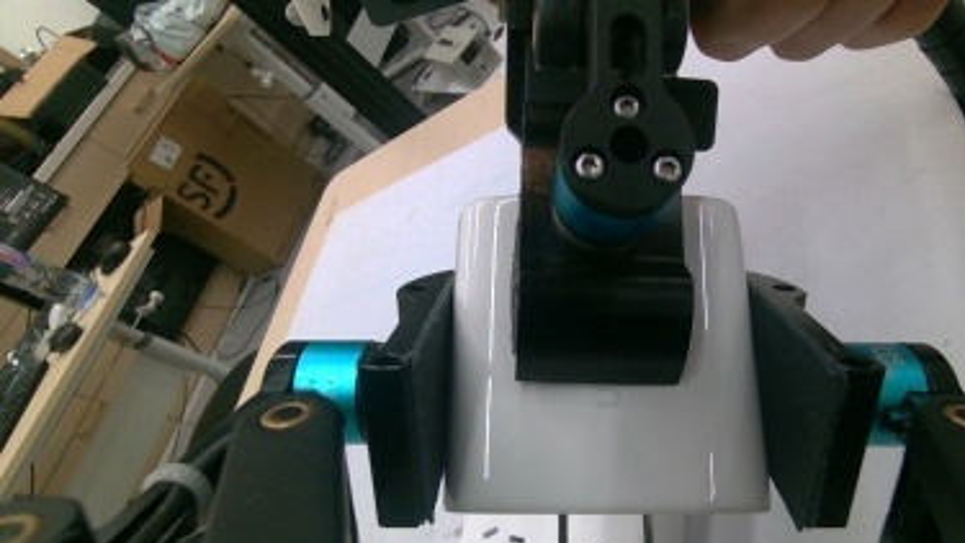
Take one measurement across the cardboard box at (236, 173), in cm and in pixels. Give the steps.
Actual span: about 56.0 cm
Endpoints: (186, 236), (268, 134)
Span in pixels = sqrt((268 - 186)^2 + (236 - 134)^2) = 131 px
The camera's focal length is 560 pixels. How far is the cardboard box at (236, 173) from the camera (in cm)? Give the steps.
Distance = focal length * actual span / span in pixels = 560 * 56.0 / 131 = 239.4 cm
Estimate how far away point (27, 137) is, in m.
2.153
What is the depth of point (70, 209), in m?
2.159
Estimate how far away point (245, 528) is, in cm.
5.2
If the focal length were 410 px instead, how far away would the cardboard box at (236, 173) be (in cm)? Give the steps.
Distance = focal length * actual span / span in pixels = 410 * 56.0 / 131 = 175.3 cm
